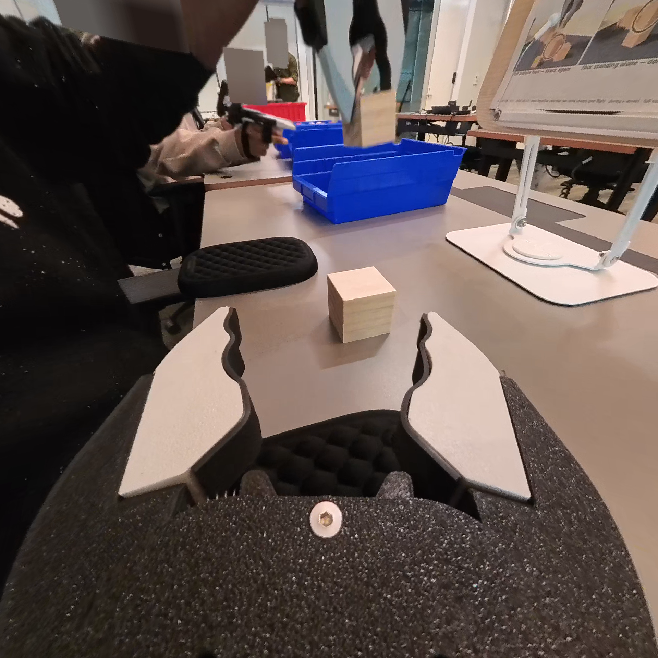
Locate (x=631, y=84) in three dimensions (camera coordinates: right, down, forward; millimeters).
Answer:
(273, -221, 249)

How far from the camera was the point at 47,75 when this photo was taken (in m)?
0.289

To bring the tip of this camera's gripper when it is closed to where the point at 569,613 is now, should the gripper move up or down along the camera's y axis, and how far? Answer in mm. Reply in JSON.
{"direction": "down", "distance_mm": 53}

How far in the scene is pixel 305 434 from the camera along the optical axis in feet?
0.584

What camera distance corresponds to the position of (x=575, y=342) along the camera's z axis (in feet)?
0.856

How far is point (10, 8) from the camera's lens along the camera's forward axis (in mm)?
3408

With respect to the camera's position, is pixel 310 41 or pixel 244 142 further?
pixel 244 142

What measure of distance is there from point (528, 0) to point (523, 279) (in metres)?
0.330

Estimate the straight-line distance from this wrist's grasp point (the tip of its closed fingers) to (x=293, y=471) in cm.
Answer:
9.6

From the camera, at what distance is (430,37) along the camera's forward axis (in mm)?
4780

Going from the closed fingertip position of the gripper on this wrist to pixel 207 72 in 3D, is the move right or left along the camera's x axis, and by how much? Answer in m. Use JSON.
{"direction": "left", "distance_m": 0.142}

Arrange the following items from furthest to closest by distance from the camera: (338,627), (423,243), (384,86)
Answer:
(423,243) → (384,86) → (338,627)

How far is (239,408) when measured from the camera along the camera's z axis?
0.246ft

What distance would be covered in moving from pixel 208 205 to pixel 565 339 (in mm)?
702

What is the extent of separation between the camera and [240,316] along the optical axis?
1.015 feet

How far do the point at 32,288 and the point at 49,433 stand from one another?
111 millimetres

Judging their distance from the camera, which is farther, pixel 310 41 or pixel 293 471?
pixel 310 41

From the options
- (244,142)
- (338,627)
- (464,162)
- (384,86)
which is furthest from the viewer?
(464,162)

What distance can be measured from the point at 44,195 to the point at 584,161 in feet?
6.966

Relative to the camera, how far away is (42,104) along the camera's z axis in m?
0.293

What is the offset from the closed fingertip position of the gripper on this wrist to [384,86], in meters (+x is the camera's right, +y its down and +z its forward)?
(0.053, -0.224, 0.122)

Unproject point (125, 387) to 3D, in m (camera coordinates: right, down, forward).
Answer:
(-0.184, 0.053, 0.249)

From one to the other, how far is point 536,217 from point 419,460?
2.063 ft

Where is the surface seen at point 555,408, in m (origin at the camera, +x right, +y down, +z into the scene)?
(0.170, 0.060, 0.208)

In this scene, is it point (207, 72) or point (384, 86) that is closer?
point (384, 86)

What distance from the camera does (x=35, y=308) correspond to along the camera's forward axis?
0.214 metres

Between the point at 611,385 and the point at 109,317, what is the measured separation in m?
0.459
